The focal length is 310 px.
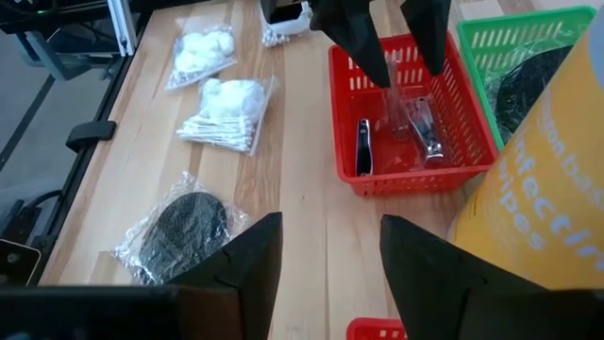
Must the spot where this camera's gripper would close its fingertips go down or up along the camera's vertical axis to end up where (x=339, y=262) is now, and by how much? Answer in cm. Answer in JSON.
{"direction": "down", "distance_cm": 5.6}

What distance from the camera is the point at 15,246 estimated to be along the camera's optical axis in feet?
0.887

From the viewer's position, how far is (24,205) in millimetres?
295

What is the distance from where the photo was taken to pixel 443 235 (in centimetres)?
24.6

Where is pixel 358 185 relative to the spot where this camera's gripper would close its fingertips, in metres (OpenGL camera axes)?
(0.033, 0.007, -0.130)

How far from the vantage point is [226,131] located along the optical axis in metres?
0.324

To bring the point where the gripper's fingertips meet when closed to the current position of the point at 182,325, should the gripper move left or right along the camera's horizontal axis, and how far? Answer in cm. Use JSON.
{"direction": "left", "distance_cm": 2.5}

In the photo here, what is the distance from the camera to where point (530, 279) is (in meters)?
0.137

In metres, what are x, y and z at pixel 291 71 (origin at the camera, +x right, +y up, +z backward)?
(-0.014, 0.123, -0.374)

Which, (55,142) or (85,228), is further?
(55,142)

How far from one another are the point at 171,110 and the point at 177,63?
63mm

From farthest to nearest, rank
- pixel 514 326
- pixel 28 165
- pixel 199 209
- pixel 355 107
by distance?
1. pixel 28 165
2. pixel 355 107
3. pixel 199 209
4. pixel 514 326

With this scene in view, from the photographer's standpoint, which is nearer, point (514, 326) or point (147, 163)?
point (514, 326)

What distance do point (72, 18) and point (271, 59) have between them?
395 mm

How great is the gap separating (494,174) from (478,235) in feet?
0.136

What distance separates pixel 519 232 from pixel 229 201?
0.769 feet

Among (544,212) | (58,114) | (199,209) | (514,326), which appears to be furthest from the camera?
(58,114)

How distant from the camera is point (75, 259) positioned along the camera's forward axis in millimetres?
294

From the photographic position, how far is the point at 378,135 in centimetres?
30.2

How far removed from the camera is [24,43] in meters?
1.033

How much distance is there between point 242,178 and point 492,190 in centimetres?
22.2

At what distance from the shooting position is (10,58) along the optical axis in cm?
208.1

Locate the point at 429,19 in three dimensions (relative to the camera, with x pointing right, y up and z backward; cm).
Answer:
(9.3, 11.1, -22.2)

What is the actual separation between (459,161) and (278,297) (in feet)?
0.627

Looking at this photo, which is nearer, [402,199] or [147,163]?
[402,199]

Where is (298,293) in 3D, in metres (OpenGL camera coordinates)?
(-0.003, -0.097, -0.243)

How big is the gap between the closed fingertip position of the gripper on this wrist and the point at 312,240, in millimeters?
159
